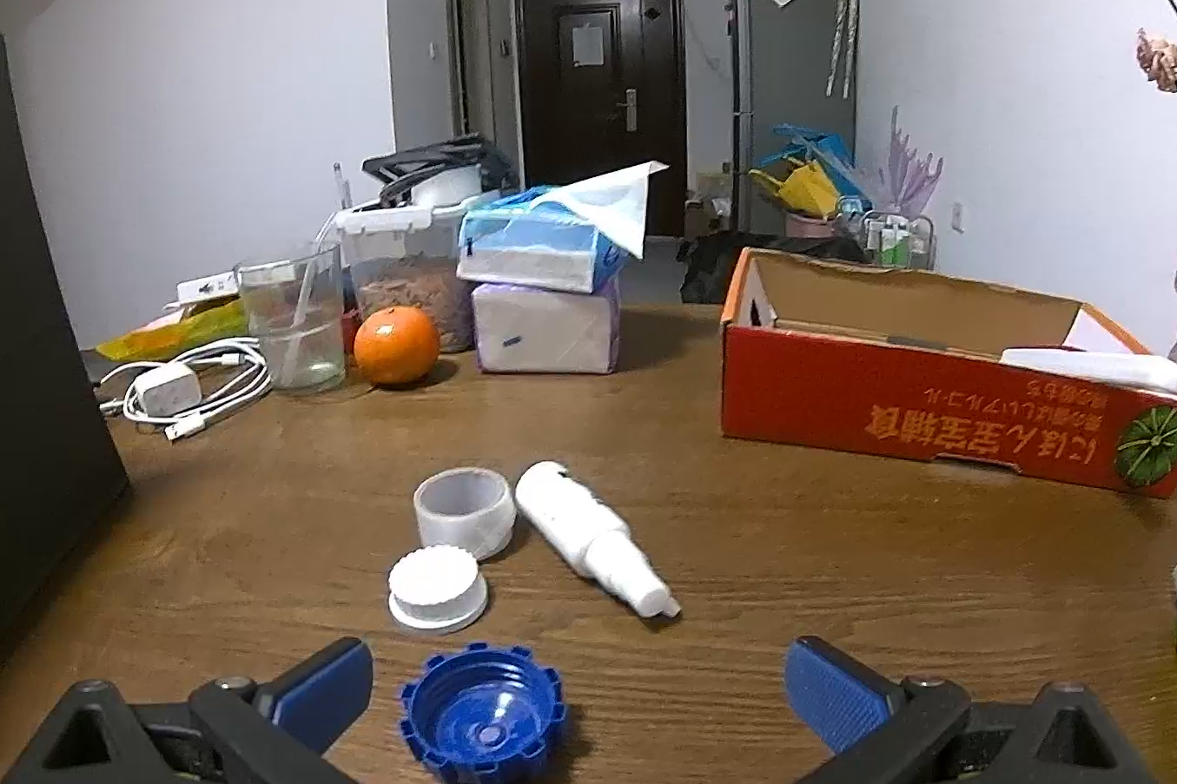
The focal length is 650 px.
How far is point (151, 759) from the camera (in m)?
0.065
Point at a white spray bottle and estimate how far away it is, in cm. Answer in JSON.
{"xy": [588, 535], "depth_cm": 26.9}
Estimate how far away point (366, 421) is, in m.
0.429
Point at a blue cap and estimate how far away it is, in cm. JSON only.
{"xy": [485, 728], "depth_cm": 20.6}
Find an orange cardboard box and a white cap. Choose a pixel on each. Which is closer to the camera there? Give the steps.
Orange cardboard box: at (948, 417), depth ≈ 33.1 cm
White cap: at (438, 586), depth ≈ 25.6 cm
Comparison: 25.6 < 33.1
Closer to the camera: white cap
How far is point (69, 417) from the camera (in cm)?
30.8
